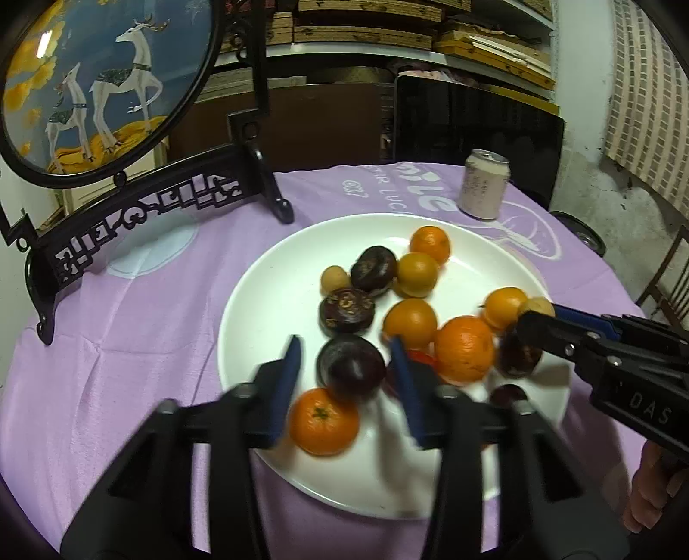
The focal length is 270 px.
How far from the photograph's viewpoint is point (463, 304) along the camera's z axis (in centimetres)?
21.2

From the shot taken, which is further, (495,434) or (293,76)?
(293,76)

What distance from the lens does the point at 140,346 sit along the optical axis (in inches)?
6.98

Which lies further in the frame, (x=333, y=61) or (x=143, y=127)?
(x=333, y=61)

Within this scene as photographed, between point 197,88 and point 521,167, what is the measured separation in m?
1.287

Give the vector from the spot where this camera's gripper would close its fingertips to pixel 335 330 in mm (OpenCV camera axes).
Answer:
(-6, 4, 48)

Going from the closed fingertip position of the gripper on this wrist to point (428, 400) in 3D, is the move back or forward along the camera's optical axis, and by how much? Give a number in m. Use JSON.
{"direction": "back", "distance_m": 0.052}

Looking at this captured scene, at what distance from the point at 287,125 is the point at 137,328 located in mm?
882

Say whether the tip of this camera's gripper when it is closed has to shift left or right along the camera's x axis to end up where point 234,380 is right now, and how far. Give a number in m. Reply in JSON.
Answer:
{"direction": "left", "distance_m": 0.064}

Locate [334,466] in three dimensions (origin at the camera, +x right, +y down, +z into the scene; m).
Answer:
(-0.005, 0.104, 0.115)

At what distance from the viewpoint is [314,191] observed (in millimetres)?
375

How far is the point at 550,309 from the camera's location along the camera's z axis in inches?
4.91

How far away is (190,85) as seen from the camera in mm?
203

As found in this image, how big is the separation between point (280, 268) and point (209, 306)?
0.246 ft

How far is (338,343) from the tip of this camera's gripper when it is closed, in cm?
3.0

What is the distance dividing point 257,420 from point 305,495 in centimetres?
9.2

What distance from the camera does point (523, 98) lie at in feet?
2.650

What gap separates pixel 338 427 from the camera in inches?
4.60

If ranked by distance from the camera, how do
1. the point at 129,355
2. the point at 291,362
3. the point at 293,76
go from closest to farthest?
the point at 291,362 → the point at 129,355 → the point at 293,76

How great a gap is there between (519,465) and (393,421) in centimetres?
10.5

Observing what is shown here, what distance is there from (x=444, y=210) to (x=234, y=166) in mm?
292

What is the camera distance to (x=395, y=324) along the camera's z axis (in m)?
0.166

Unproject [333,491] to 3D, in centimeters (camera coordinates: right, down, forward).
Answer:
(-0.5, 10.2, 9.3)

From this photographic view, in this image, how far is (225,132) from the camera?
81.3 cm

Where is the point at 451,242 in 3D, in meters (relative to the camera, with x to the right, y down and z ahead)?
(0.107, -0.030, 0.250)

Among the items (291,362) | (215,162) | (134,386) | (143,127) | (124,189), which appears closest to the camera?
(291,362)

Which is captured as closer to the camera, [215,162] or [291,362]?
[291,362]
